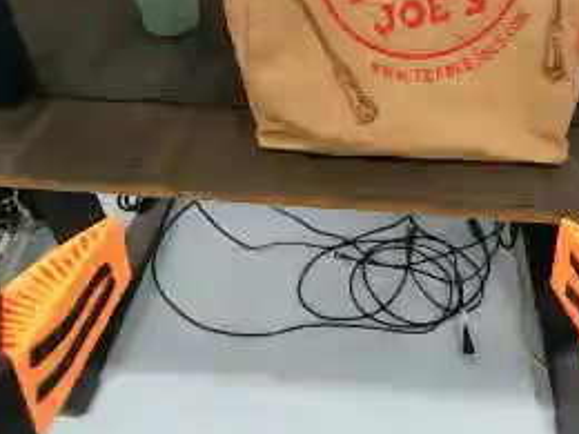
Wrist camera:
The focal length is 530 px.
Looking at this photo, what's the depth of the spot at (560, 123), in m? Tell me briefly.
The range from the camera to the spot at (560, 123) is 0.453 meters.
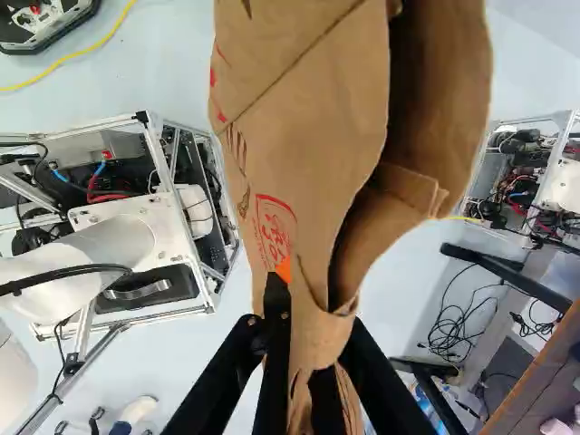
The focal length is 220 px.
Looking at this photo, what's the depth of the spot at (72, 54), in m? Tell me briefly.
The range from the camera to the spot at (72, 54) is 0.836 meters.
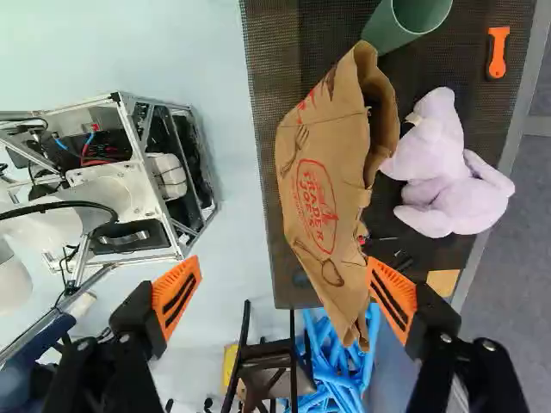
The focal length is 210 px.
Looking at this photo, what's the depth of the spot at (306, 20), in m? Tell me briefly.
The range from the camera to the spot at (306, 20) is 0.411 meters.
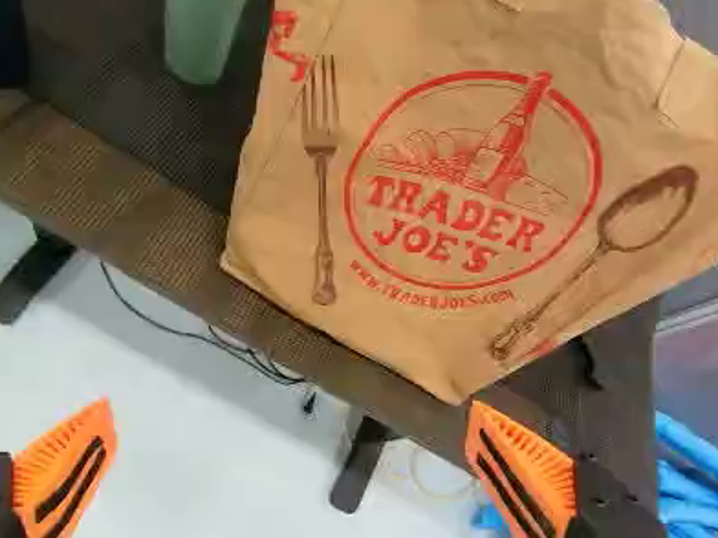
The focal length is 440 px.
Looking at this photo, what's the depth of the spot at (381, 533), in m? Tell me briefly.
The range from the camera to the spot at (381, 533) is 1.019 meters.
